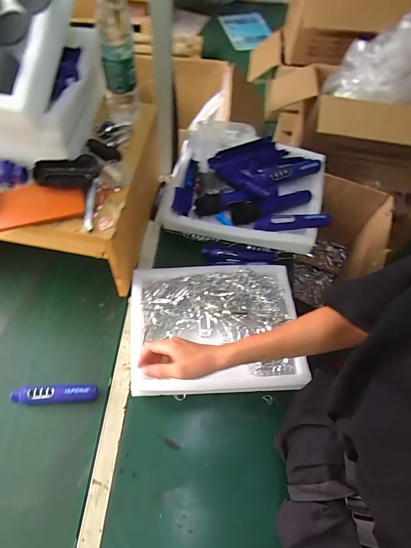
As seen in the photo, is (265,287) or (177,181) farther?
(177,181)

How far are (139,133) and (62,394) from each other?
577 mm

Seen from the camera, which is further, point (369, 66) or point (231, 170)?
point (369, 66)

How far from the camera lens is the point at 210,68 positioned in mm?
1258

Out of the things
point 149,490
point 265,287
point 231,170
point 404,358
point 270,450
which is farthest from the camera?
point 231,170

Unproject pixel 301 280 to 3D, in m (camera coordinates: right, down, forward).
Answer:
(0.378, 0.048, 1.312)

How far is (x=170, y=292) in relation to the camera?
0.681 m

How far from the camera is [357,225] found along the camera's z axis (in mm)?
1267

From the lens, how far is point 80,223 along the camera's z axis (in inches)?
22.31

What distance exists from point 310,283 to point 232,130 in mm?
672

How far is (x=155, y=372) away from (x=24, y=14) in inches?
23.84

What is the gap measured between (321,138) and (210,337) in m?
0.998

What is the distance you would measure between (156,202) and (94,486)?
699mm

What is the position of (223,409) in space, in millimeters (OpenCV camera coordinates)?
(35, 279, 597)

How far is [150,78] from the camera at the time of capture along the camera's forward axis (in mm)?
1195

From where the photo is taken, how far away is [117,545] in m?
0.436

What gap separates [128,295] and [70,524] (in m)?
0.475

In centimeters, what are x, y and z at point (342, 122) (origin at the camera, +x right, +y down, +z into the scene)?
(48.2, -51.3, 131.6)

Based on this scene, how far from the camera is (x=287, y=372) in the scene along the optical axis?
62.1cm

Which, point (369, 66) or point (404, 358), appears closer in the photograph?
point (404, 358)

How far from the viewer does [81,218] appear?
1.885 ft

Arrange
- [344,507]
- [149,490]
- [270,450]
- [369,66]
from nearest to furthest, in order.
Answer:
[344,507]
[149,490]
[270,450]
[369,66]

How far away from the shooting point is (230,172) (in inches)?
32.35
